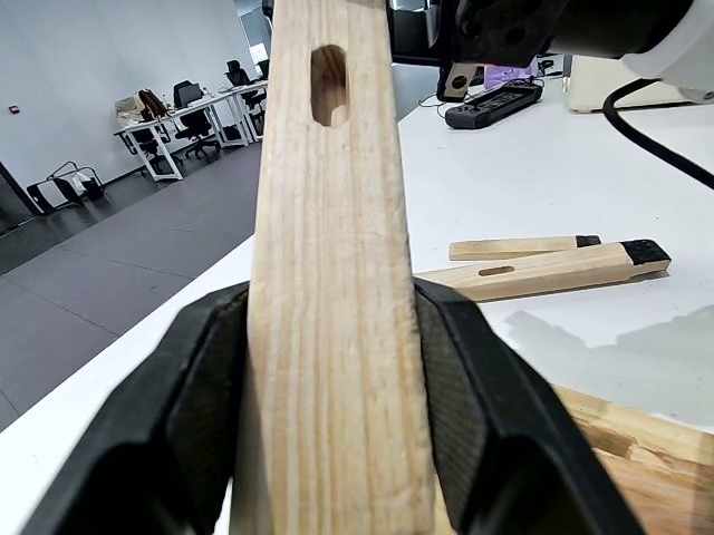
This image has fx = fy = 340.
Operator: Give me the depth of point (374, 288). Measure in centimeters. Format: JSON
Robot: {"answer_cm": 8}
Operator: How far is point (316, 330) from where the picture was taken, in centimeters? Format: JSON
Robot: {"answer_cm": 8}
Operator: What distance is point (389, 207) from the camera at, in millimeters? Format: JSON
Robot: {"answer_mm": 89}
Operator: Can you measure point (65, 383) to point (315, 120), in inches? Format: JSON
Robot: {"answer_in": 18}
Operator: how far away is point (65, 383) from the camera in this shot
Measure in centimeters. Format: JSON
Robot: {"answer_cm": 38}
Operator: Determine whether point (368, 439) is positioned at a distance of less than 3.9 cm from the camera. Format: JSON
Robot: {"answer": false}
